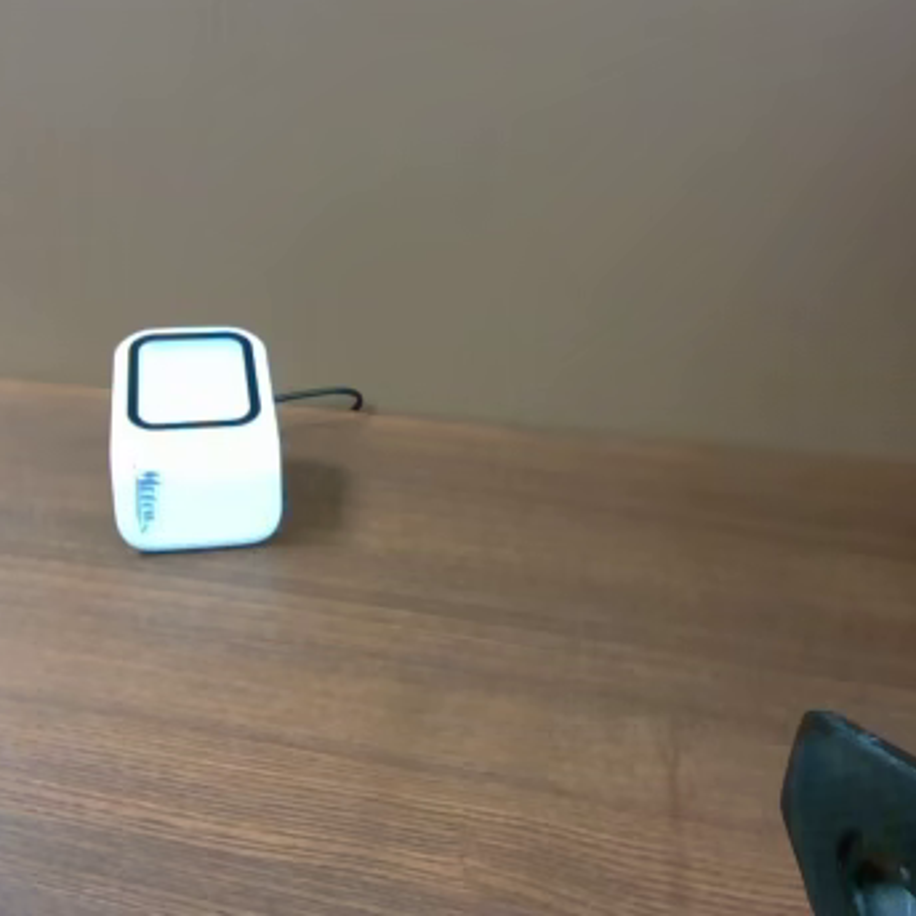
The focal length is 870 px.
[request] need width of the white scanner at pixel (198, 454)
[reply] About 8.8 centimeters across.
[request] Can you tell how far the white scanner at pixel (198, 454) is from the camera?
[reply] Somewhere near 45.4 centimeters.
